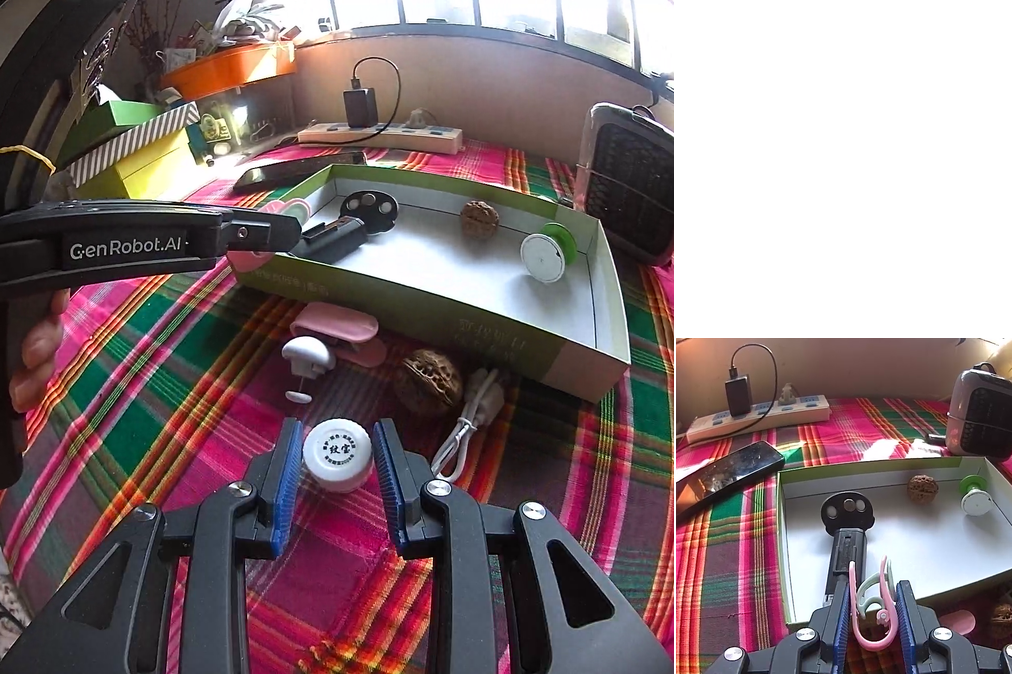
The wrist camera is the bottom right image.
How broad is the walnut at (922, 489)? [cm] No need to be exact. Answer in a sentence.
The physical width of the walnut at (922, 489) comes out to 3 cm.
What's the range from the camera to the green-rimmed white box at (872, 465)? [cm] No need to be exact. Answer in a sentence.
The z-distance from the camera to the green-rimmed white box at (872, 465) is 24 cm.
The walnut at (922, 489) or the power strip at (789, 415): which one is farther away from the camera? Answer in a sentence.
As for the walnut at (922, 489) and the power strip at (789, 415), the farther away is the power strip.
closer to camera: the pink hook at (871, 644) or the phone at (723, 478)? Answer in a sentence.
Of the phone at (723, 478) and the pink hook at (871, 644), the one nearer the lens is the pink hook.
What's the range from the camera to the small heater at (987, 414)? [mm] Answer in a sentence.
In this image, the depth of the small heater at (987, 414) is roughly 272 mm.
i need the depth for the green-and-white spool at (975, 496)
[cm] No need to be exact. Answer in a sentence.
The camera is separated from the green-and-white spool at (975, 496) by 23 cm.
